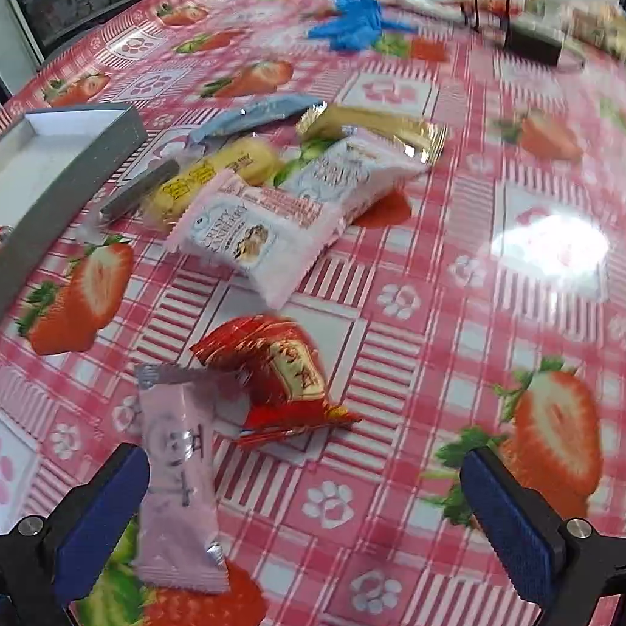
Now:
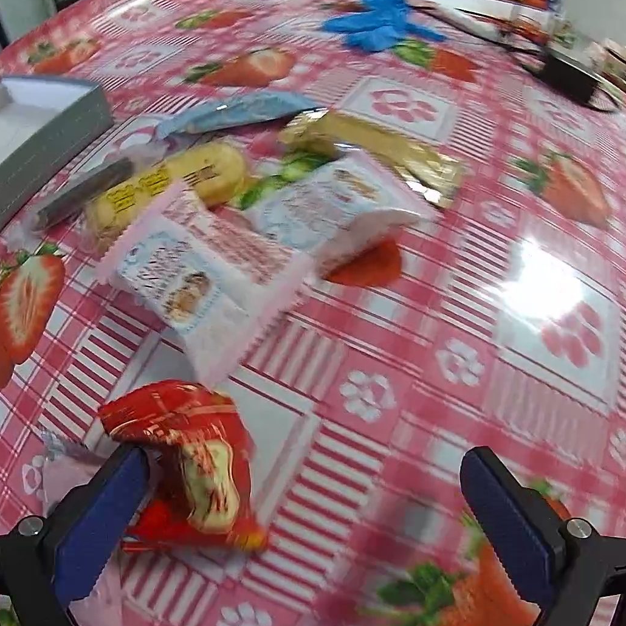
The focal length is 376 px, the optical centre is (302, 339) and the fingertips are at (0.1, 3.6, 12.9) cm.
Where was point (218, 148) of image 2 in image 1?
[247, 143]
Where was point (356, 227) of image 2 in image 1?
[370, 181]
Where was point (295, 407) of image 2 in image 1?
[345, 315]
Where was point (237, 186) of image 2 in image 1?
[269, 169]
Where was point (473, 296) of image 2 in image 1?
[469, 223]
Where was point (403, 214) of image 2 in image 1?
[404, 169]
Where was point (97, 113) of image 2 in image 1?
[133, 130]
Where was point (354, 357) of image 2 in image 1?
[384, 275]
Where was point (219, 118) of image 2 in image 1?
[242, 121]
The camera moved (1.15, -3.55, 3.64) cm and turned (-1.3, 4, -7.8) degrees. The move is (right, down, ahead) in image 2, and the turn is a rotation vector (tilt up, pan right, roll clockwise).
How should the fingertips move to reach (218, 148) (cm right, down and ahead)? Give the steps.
In image 1: (247, 143)
Lens distortion: too large to triangulate
Depth ≈ 16.7 cm
Right of the camera ≈ -4.2 cm
Down from the camera ≈ -9.5 cm
Offset = (right, down, depth) − fingertips = (-4.2, -9.5, 16.7) − (0.1, 3.6, 12.9) = (-4.3, -13.1, 3.8) cm
If I closed now, would that point be between the fingertips? no
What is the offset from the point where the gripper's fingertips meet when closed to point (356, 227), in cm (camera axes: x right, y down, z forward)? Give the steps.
In image 1: (370, 181)
Lens distortion: too large to triangulate
Depth ≈ 13.5 cm
Right of the camera ≈ 2.0 cm
Down from the camera ≈ -4.2 cm
Offset = (right, down, depth) − fingertips = (2.0, -4.2, 13.5) − (0.1, 3.6, 12.9) = (1.9, -7.8, 0.6) cm
If I closed now, would that point be between the fingertips? no
